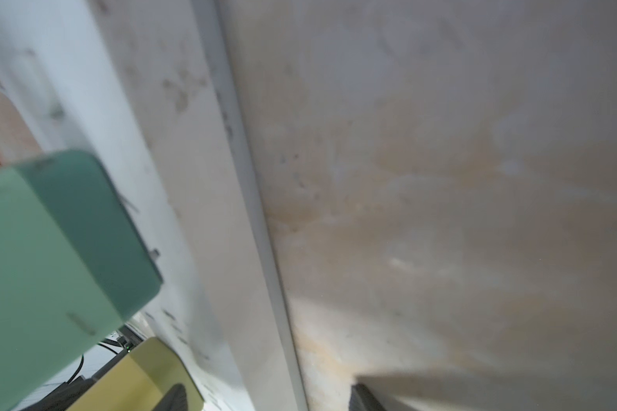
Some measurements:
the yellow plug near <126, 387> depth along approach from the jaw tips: 6 millimeters
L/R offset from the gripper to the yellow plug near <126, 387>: 59 millimeters left
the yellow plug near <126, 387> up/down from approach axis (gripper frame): 11 millimeters down
